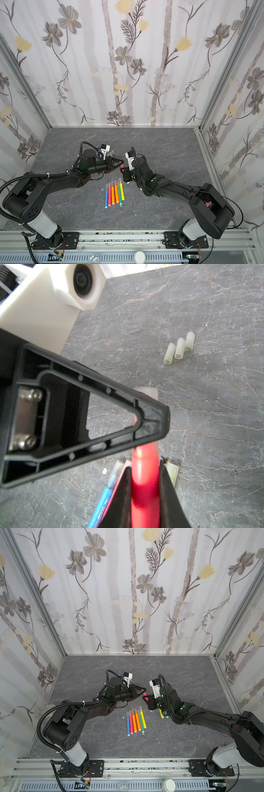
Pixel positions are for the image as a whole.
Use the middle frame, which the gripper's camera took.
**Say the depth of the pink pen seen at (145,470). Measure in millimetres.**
About 79 millimetres.

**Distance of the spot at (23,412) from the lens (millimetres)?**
About 79 millimetres.

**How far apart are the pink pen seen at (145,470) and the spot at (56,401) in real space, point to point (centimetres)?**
About 6.1 centimetres.

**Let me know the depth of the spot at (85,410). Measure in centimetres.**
About 11.1 centimetres.

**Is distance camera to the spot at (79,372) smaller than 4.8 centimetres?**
Nope.

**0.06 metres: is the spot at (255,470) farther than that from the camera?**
Yep.

